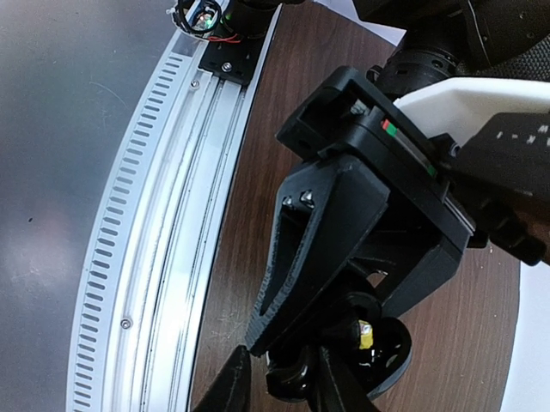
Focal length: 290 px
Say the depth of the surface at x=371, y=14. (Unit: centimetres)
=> 13.3 cm.
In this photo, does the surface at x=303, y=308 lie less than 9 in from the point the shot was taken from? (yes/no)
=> Yes.
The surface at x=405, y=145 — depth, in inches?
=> 3.6 in.
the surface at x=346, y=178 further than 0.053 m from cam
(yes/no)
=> Yes.
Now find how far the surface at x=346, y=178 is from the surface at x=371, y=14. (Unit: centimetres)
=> 11.3 cm.
